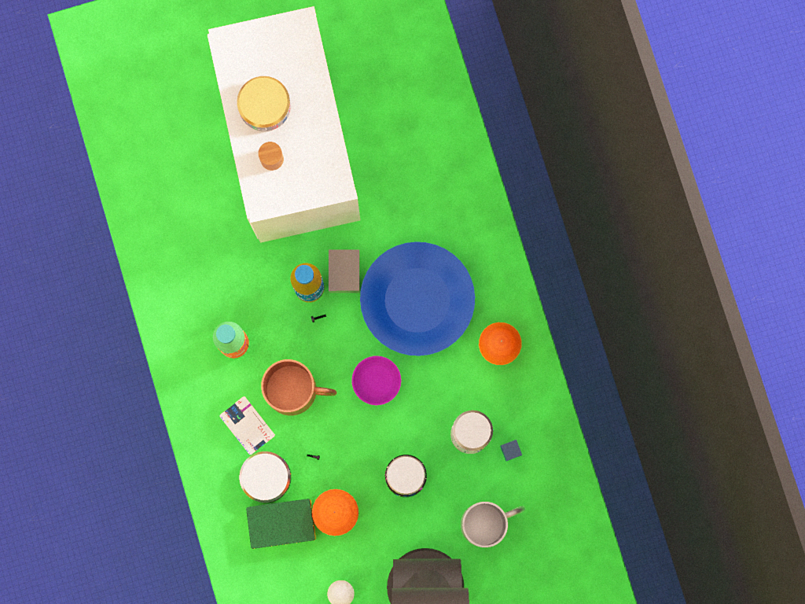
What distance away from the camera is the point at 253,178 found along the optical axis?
2831 mm

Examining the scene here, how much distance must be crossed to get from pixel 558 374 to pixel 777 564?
54.5 cm

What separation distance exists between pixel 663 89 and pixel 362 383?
79.0 centimetres

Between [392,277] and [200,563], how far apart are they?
37.59 inches

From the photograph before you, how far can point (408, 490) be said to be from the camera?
9.390 ft

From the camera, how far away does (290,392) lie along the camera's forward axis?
2.981 m

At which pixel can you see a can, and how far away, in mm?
[472,432], 2855 mm

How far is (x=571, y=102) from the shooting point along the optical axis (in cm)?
318.1

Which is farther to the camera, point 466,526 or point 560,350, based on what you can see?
point 560,350

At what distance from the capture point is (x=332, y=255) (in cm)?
298.7

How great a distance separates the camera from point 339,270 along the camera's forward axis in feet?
9.788

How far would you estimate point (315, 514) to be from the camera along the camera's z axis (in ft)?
9.523

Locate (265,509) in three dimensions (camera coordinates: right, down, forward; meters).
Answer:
(-0.228, 0.345, 2.924)

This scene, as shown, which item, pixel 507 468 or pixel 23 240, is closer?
pixel 507 468

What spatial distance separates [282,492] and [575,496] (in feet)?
1.614

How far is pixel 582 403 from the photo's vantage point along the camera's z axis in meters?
3.688

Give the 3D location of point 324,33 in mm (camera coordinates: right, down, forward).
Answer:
(-136, -468, 3067)

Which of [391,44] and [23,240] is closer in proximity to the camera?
[391,44]
